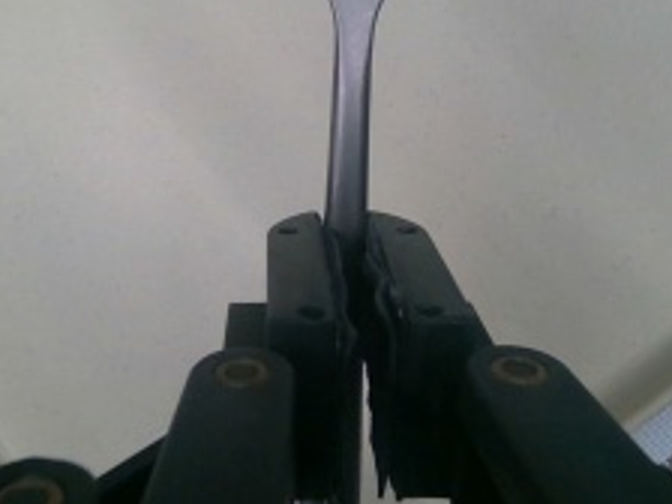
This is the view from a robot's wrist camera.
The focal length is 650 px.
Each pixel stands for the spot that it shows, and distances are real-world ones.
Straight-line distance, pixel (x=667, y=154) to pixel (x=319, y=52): 0.097 meters.
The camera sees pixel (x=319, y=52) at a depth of 0.188 meters.
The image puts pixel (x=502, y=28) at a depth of 0.180 meters.
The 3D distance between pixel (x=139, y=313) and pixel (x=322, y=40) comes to 0.098 meters.
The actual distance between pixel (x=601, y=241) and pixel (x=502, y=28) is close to 0.063 meters.
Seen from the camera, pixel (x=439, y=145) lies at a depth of 0.183 meters.
